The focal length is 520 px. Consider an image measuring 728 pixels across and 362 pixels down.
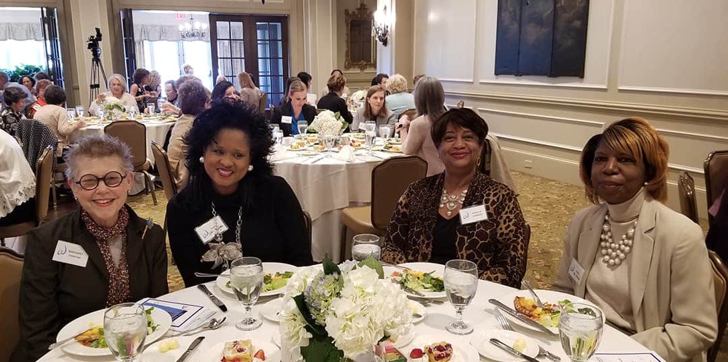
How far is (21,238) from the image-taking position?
4.89 metres

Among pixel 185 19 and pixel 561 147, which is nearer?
pixel 561 147

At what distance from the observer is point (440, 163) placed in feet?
13.6

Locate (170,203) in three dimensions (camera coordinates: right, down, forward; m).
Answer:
(-0.79, 0.09, 2.13)

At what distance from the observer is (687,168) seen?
5.37 meters

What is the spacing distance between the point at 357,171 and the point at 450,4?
5.42 metres

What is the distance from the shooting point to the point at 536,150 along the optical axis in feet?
23.9

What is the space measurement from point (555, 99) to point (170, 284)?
17.2 ft

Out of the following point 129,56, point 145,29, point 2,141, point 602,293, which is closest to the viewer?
point 602,293

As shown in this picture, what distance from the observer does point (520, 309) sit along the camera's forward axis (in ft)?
4.91

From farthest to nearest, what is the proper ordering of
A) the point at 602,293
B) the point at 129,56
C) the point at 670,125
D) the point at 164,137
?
1. the point at 129,56
2. the point at 164,137
3. the point at 670,125
4. the point at 602,293

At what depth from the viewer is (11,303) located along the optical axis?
1703mm

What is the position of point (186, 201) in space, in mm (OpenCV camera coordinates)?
(-715, 84, 2100)

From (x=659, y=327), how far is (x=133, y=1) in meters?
11.3

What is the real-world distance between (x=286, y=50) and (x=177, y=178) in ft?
26.2

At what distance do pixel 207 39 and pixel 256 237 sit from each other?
13.6m

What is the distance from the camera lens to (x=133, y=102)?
8125mm

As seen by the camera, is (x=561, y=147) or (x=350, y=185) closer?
(x=350, y=185)

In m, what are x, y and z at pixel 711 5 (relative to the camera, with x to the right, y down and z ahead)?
(3.28, -1.66, 4.91)

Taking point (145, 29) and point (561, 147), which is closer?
point (561, 147)

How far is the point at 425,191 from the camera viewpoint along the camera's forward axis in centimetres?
231

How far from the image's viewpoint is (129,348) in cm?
113

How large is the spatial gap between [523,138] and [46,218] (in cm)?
603
